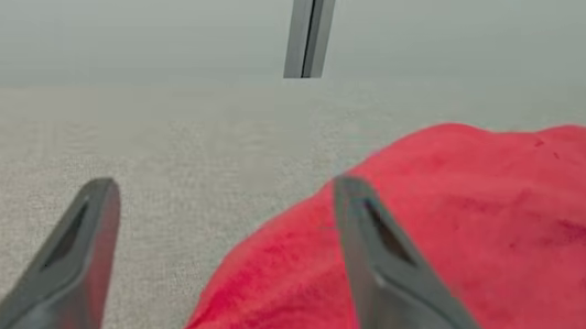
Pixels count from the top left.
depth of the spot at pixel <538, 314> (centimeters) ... 21
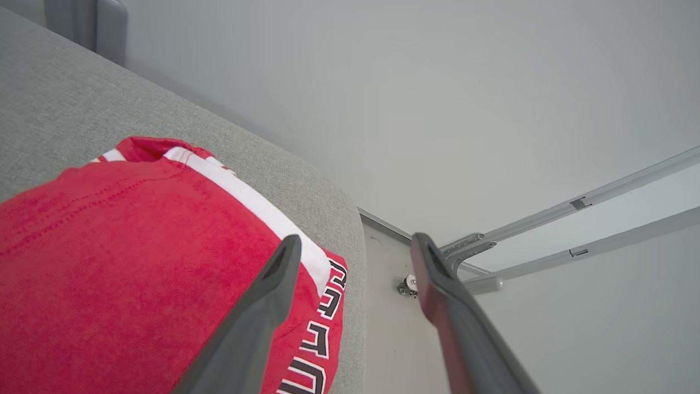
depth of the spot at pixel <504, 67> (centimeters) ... 40
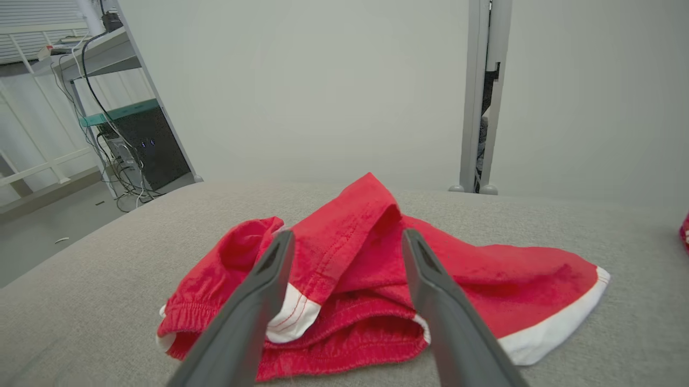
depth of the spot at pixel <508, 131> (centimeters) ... 52
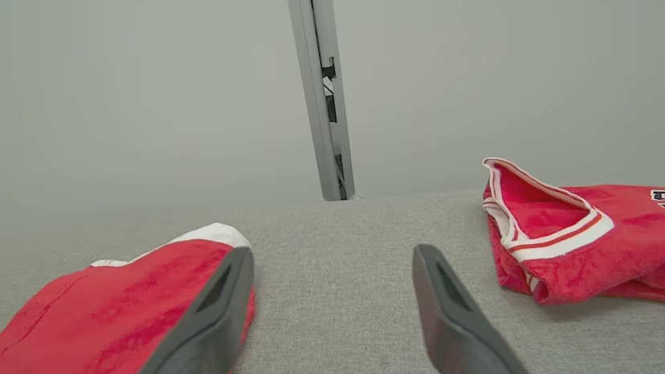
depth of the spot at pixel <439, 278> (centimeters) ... 9
